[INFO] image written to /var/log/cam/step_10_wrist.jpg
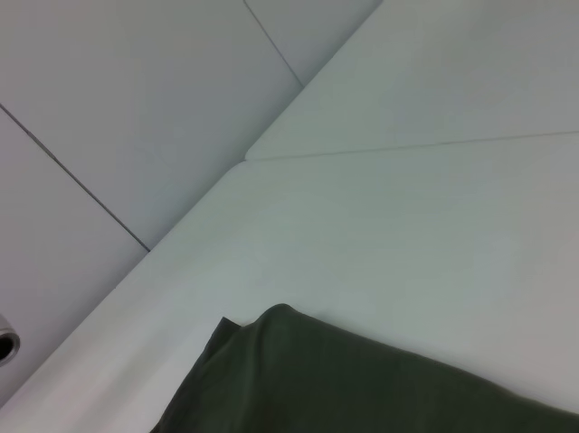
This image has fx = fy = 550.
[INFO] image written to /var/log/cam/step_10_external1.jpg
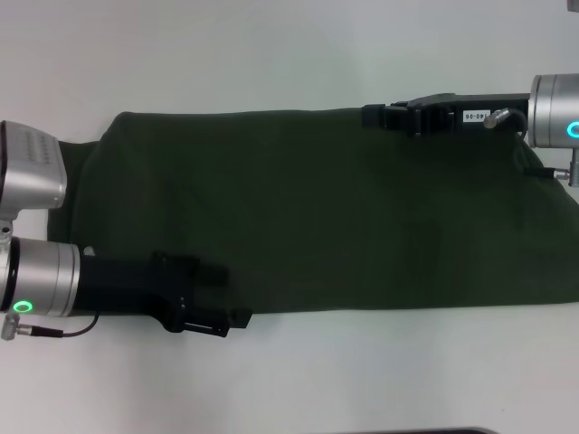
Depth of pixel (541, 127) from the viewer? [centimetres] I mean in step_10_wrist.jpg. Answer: 46.0
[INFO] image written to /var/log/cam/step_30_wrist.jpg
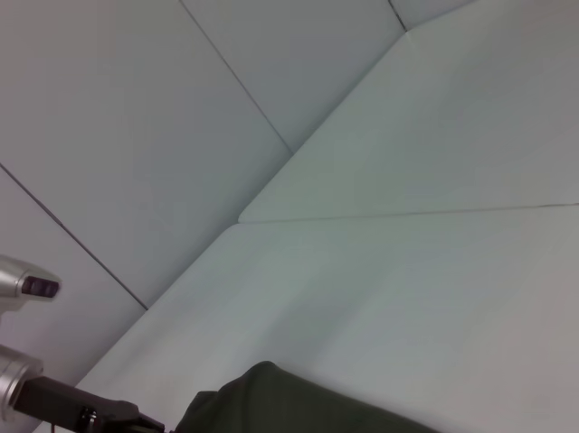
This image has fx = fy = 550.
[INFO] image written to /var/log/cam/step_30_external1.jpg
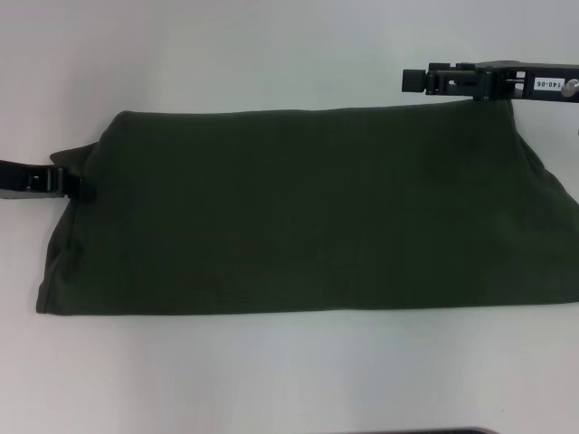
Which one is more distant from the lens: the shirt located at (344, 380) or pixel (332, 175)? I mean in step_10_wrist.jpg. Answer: pixel (332, 175)
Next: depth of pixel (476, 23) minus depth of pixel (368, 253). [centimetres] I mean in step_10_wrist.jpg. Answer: 22.6
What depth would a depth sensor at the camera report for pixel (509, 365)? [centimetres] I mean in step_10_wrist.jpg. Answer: 31.4
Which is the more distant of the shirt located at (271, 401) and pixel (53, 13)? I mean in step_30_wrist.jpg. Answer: pixel (53, 13)
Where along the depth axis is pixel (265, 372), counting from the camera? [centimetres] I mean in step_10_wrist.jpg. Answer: 39.6
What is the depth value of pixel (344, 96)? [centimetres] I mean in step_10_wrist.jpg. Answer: 80.8
